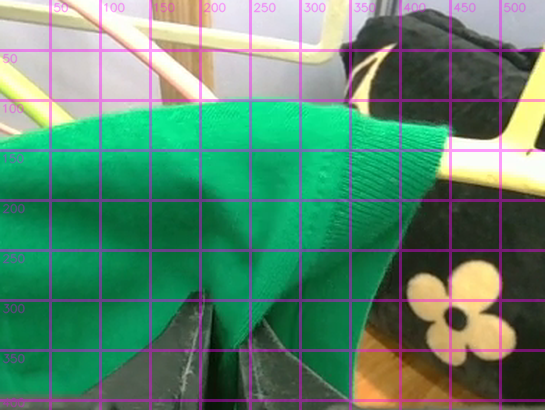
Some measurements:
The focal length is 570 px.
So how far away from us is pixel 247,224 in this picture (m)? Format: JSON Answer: {"result_m": 0.123}
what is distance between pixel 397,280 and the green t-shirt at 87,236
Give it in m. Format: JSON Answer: {"result_m": 0.473}
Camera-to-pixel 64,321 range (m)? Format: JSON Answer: {"result_m": 0.146}
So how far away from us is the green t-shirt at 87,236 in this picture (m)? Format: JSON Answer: {"result_m": 0.136}
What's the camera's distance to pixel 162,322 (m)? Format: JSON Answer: {"result_m": 0.139}
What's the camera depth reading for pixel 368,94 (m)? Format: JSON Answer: {"result_m": 0.614}
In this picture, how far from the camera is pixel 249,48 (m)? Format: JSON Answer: {"result_m": 0.339}
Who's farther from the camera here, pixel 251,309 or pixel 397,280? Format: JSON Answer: {"result": "pixel 397,280"}
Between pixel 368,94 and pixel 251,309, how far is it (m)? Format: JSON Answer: {"result_m": 0.525}
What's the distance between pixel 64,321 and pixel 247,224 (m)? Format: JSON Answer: {"result_m": 0.062}
